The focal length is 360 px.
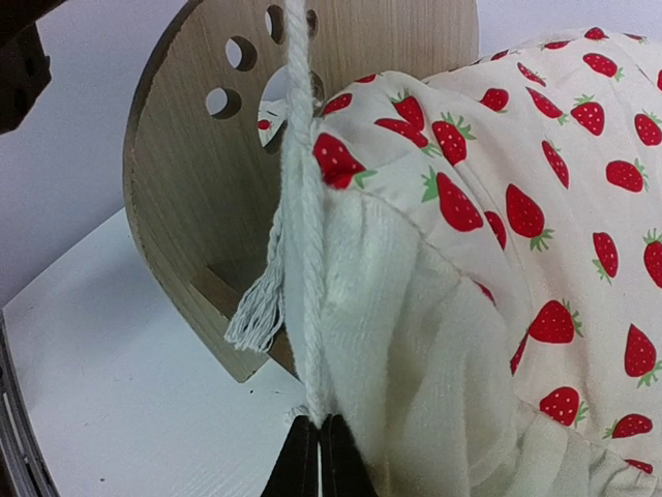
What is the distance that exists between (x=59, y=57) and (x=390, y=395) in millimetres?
468

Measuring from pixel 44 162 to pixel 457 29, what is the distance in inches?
19.02

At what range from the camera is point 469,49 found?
29.9 cm

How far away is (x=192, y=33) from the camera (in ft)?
0.383

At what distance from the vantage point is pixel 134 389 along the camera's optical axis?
0.857 ft

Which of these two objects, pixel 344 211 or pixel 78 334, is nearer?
pixel 344 211

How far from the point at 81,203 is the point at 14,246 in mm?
113

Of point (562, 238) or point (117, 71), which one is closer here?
point (562, 238)

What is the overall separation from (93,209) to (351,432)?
48.5cm

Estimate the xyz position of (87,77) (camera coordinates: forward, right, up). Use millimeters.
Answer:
(335, -290, 211)

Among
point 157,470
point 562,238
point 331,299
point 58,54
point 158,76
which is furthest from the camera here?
point 58,54

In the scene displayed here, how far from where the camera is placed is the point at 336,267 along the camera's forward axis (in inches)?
3.46

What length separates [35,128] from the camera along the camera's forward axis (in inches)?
12.26

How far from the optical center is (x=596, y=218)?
160 mm

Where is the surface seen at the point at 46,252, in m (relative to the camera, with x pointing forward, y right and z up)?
(0.386, -0.381, -0.004)

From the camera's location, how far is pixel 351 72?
0.639 feet

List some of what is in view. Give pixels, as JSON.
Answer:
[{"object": "cord", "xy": [300, 156]}]

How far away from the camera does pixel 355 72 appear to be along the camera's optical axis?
197mm
